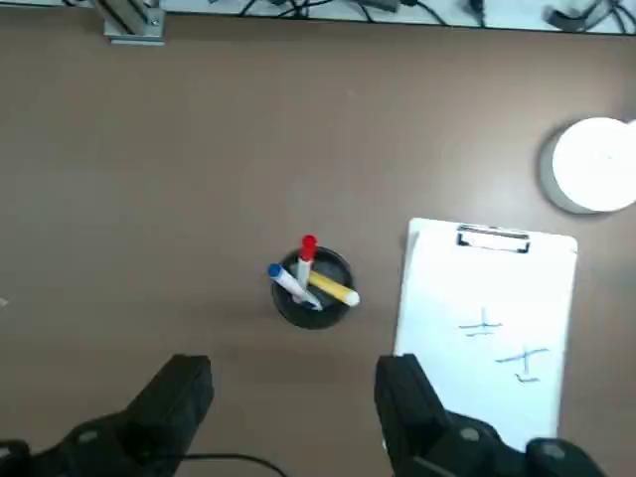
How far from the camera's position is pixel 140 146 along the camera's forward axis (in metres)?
0.522

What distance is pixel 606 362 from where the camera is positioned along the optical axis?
500 millimetres

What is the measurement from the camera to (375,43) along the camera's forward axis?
51.9cm

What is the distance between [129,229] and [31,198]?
14.5 centimetres

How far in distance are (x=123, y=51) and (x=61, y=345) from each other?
1.352 ft

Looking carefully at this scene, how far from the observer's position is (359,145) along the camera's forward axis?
0.516 meters

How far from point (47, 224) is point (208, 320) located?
25.9cm

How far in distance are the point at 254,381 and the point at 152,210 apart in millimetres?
269

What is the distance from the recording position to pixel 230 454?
50.6cm

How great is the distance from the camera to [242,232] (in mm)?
517

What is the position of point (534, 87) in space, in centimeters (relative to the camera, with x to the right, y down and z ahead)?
(28.7, -20.8, 51.2)

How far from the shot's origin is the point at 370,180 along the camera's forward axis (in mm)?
515

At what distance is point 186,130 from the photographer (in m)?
0.521

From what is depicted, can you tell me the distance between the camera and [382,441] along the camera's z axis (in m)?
0.505

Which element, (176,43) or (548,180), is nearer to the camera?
(548,180)

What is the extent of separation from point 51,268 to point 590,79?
2.538 ft

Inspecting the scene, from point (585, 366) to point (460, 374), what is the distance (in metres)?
0.165

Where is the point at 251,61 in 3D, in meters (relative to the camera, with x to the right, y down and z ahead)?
(-0.094, -0.248, 0.522)

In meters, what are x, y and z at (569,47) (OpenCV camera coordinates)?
(0.335, -0.263, 0.513)
